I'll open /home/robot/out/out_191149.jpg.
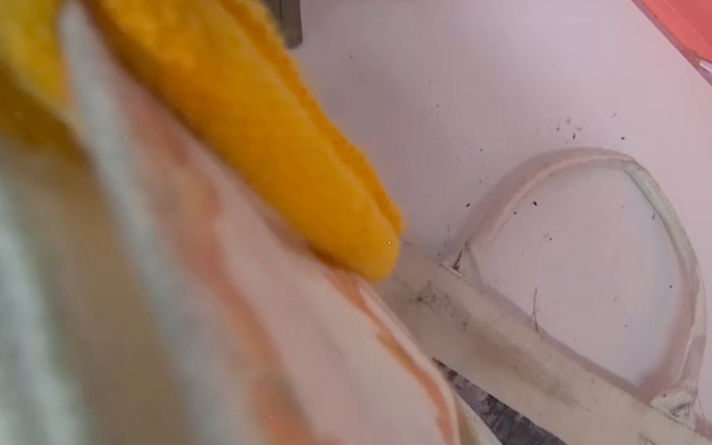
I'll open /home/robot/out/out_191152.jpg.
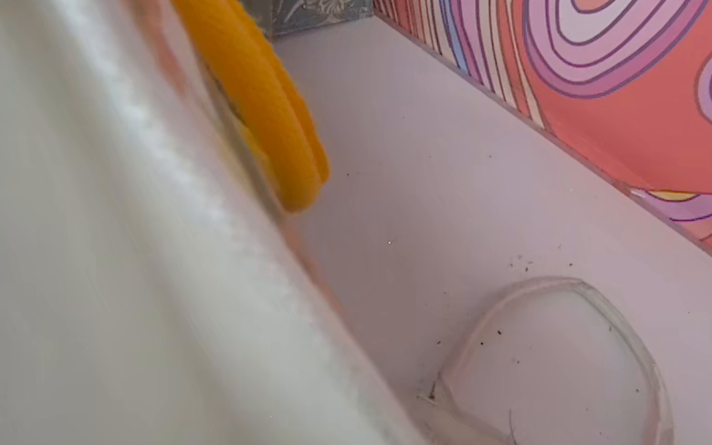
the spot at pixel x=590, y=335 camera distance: 569 mm.
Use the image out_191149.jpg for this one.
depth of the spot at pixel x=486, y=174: 481 mm.
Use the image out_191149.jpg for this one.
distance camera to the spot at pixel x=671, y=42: 618 mm.
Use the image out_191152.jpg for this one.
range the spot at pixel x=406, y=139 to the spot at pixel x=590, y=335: 270 mm.
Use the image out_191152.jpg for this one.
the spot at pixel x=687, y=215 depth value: 704 mm.
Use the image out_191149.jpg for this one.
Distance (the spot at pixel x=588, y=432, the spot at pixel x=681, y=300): 152 mm.
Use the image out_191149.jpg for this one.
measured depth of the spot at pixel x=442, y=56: 505 mm.
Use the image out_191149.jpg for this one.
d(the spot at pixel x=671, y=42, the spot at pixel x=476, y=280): 380 mm.
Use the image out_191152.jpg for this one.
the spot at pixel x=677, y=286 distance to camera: 639 mm.
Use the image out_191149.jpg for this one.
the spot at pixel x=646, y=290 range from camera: 486 mm.
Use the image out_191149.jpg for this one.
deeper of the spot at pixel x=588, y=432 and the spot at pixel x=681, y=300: The spot at pixel x=681, y=300.
